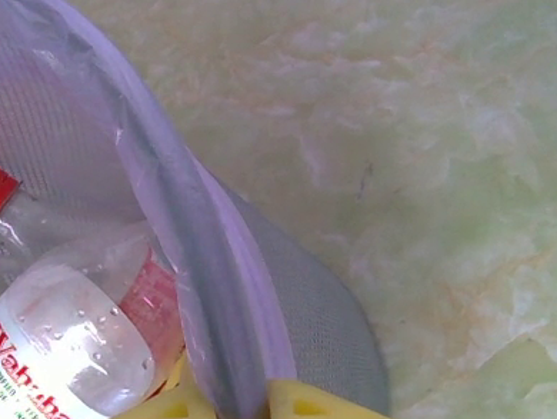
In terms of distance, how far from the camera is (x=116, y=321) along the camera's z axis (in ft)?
0.612

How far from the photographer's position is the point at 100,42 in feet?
0.351

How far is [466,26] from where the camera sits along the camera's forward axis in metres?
0.376

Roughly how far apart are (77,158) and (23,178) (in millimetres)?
38

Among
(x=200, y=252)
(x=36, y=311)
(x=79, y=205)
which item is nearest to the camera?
(x=200, y=252)

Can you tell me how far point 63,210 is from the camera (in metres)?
0.244

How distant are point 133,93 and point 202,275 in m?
0.037

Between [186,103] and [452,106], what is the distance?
198 mm

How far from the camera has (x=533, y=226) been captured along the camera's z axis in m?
0.336

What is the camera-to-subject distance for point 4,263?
0.248m

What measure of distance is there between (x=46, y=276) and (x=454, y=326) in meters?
0.240

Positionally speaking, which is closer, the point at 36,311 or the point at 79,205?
the point at 36,311

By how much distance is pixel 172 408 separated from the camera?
3.16 inches

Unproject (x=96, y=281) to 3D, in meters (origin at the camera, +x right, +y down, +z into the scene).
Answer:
(-0.064, 0.025, 0.193)

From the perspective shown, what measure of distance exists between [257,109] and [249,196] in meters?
0.067

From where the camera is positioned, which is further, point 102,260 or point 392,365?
point 392,365

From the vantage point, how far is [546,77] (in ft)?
1.156

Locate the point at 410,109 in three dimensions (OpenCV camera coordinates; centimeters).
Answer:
(8.7, -6.7, 37.6)

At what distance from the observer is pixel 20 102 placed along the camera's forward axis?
0.669 feet

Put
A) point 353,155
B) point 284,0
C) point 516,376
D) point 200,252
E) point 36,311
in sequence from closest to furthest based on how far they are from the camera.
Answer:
point 200,252 < point 36,311 < point 516,376 < point 353,155 < point 284,0

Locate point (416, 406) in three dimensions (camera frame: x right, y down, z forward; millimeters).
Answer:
(79, 114, 333)

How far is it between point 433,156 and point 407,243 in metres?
0.059

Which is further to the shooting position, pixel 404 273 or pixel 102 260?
pixel 404 273
